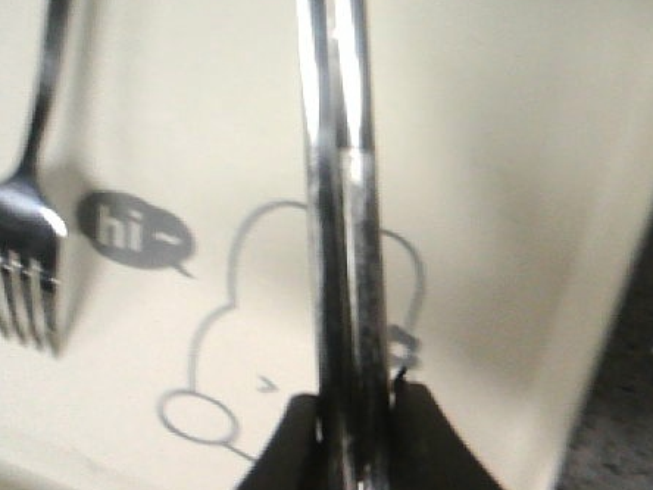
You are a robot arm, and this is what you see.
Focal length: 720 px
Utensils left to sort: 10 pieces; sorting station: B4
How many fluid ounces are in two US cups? Two US cups hold 16 US fluid ounces.
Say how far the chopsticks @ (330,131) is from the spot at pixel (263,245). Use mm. 79 millimeters
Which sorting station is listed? The sorting station listed is B4.
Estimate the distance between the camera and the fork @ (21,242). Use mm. 182 millimeters
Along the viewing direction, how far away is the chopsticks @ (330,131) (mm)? 104 millimeters
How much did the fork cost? I can't tell the fork's price from a photo.
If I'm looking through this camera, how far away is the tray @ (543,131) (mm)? 160 millimeters
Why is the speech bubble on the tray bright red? It isn't red; it's dark grey.
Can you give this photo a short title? Cutlery on a Cartoon Tray
